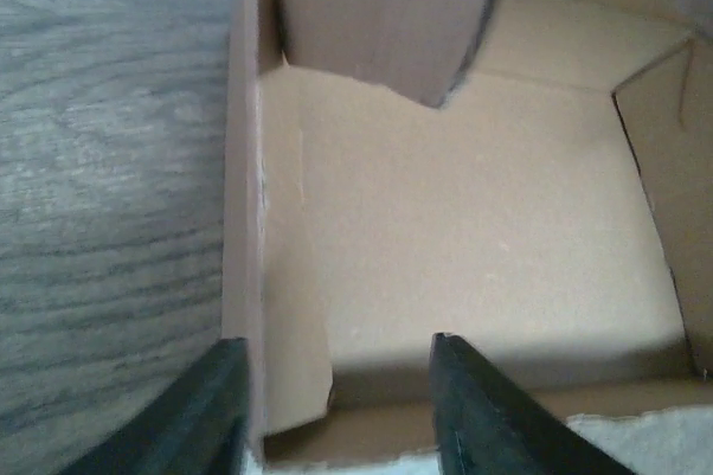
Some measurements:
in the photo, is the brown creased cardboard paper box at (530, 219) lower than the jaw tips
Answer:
no
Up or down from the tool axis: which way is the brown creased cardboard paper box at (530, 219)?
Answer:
down
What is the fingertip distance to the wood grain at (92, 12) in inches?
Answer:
approx. 7.8 inches
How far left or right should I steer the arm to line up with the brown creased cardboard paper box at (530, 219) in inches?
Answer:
right 4.0 inches
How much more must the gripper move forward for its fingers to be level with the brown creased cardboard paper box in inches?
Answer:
approx. 5.9 inches
